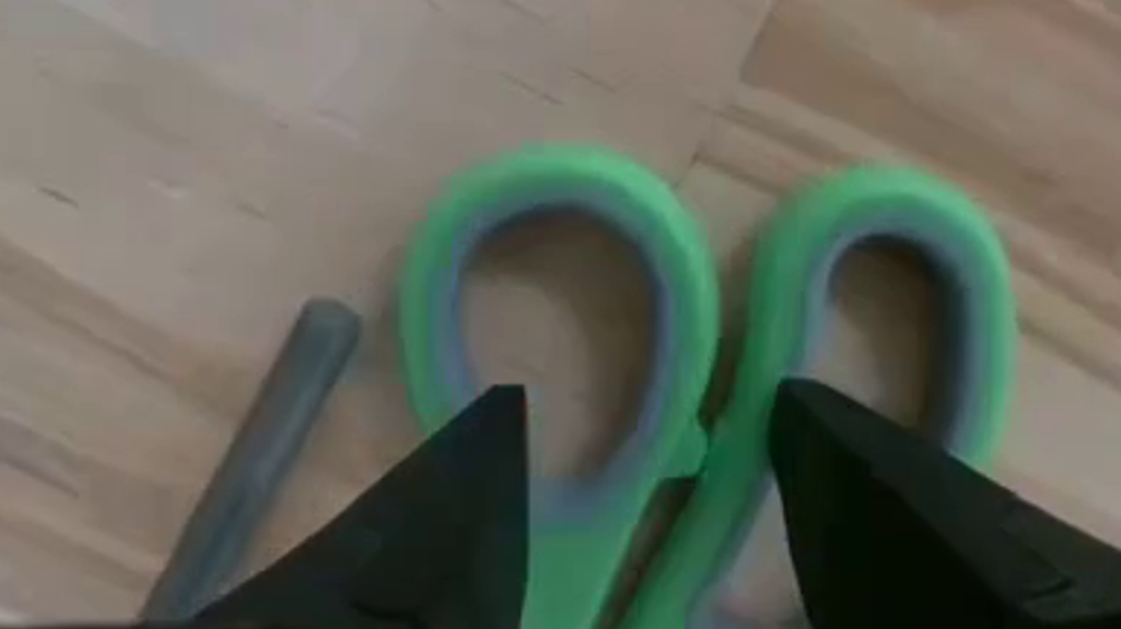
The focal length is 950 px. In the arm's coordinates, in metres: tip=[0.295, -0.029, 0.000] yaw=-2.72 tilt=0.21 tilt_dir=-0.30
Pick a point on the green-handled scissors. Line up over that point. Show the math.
Green-handled scissors: at (706, 417)
Spot straight below the gripper: (655, 393)
Offset right in the picture ≈ 0.006 m
Offset up in the picture ≈ -0.005 m
Picture right, in the arm's axes = (cos(yaw), sin(yaw)) = (cos(-2.72), sin(-2.72)) = (-0.912, -0.409)
Picture up, in the arm's axes = (-sin(yaw), cos(yaw)) = (0.409, -0.912)
Move = offset right × picture right + offset up × picture up = 0.006 × (-0.912, -0.409) + (-0.005) × (0.409, -0.912) = (-0.008, 0.002) m
Target = tip + move = (0.295, -0.029) + (-0.008, 0.002) = (0.287, -0.027) m
Distance to move = √((-0.008)² + 0.002²) = 0.008 m
Lined up to begin with (within 0.02 m)? 0.008 < 0.02, so yes
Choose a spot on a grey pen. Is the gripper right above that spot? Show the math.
Grey pen: at (246, 455)
Spot straight below the gripper: (655, 393)
Offset right in the picture ≈ -0.056 m
Offset up in the picture ≈ -0.012 m
Picture right, in the arm's axes = (cos(yaw), sin(yaw)) = (cos(-2.72), sin(-2.72)) = (-0.912, -0.409)
Picture up, in the arm's axes = (-sin(yaw), cos(yaw)) = (0.409, -0.912)
Move = offset right × picture right + offset up × picture up = -0.056 × (-0.912, -0.409) + (-0.012) × (0.409, -0.912) = (0.046, 0.034) m
Target = tip + move = (0.295, -0.029) + (0.046, 0.034) = (0.341, 0.005) m
Distance to move = √(0.046² + 0.034²) = 0.057 m
Lined up (within 0.02 m)? 0.057 ≥ 0.02, so no
